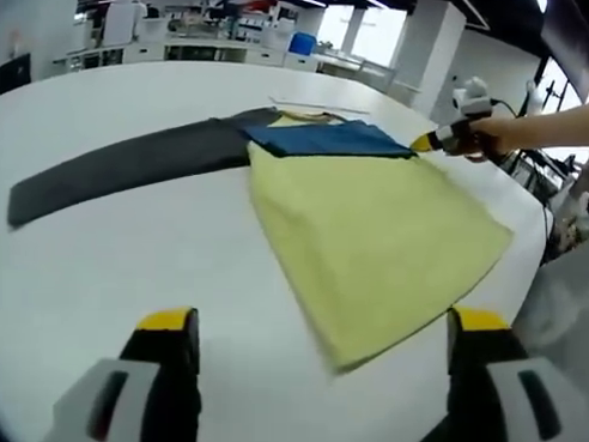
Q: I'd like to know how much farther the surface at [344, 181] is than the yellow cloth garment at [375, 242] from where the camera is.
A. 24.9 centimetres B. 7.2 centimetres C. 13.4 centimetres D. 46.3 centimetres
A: B. 7.2 centimetres
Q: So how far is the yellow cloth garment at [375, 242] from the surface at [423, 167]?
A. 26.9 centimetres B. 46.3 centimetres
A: A. 26.9 centimetres
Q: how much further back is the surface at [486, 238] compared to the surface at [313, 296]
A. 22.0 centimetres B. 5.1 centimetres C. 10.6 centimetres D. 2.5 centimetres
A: C. 10.6 centimetres
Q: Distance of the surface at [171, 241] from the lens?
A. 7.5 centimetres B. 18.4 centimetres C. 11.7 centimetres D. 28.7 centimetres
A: B. 18.4 centimetres
